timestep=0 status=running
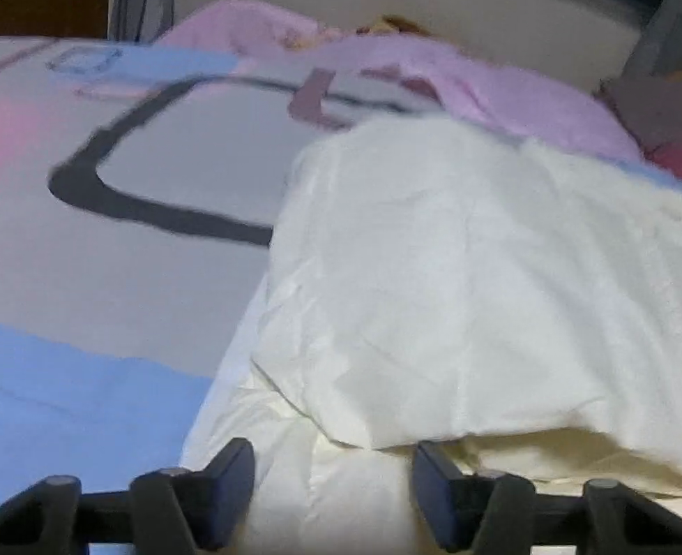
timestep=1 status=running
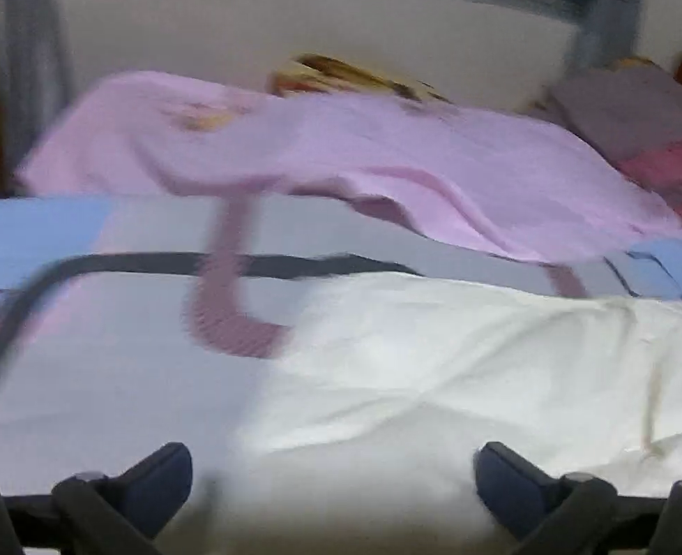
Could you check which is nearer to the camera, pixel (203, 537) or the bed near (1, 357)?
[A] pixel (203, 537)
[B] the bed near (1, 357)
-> A
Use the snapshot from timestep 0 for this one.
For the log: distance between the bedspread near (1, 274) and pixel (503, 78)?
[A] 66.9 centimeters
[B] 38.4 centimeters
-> A
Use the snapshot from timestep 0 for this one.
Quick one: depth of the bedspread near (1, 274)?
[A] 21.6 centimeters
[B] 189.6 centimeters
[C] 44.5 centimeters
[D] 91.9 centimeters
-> A
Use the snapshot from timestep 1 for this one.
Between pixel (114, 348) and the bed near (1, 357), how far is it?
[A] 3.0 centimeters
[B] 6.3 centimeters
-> B
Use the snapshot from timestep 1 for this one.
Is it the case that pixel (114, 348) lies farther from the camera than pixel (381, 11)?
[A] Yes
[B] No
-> B
